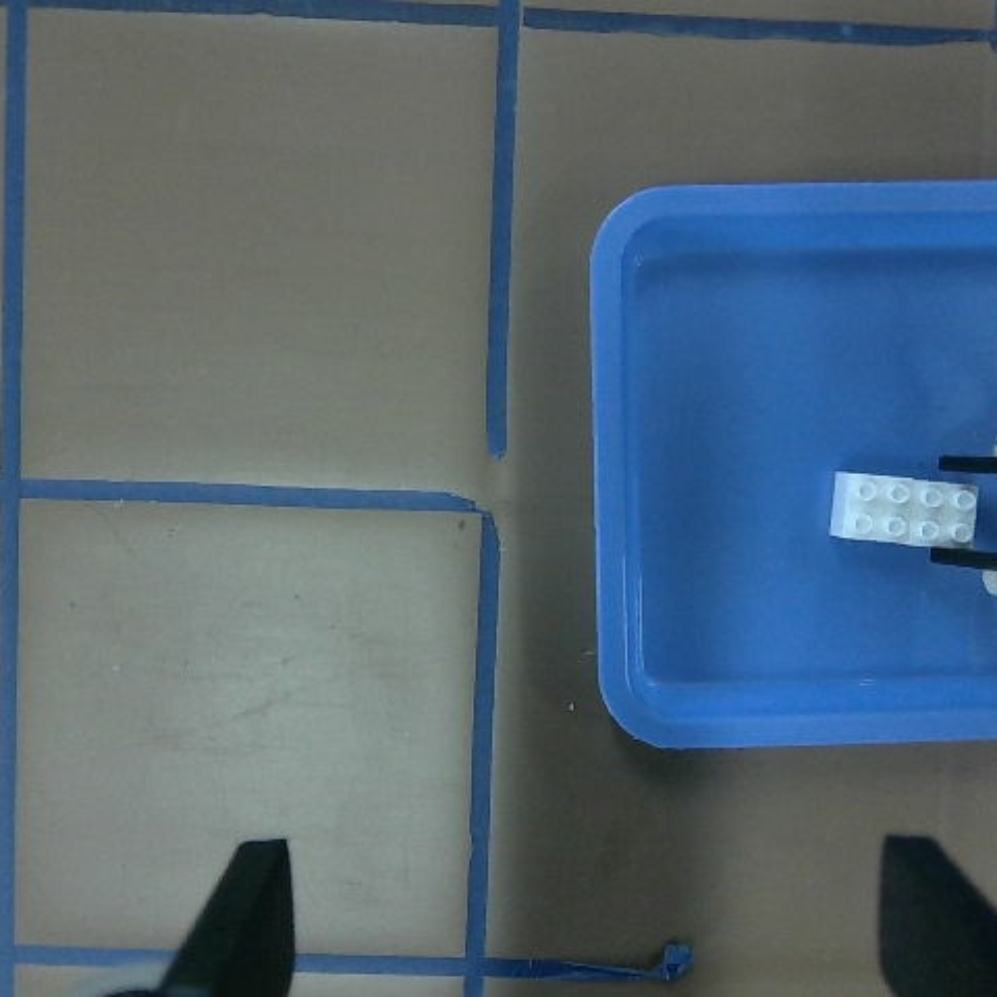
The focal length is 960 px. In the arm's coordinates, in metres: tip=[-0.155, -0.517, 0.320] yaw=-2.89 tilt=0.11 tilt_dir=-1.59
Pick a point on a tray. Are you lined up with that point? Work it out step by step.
Tray: pixel (798, 333)
Spot straight below the gripper: (528, 612)
Offset right in the picture ~ 0.138 m
Offset up in the picture ~ 0.138 m
Picture right, in the arm's axes = (cos(yaw), sin(yaw)) = (cos(-2.89), sin(-2.89)) = (-0.969, -0.249)
Picture up, in the arm's axes = (-sin(yaw), cos(yaw)) = (0.249, -0.969)
Move = offset right * picture right + offset up * picture up = 0.138 * (-0.969, -0.249) + 0.138 * (0.249, -0.969) = (-0.099, -0.168) m
Target = tip + move = (-0.155, -0.517) + (-0.099, -0.168) = (-0.254, -0.685) m
Length of the move = sqrt((-0.099)**2 + (-0.168)**2) = 0.195 m
Lined up (within 0.02 m)? 0.195 >= 0.02, so no
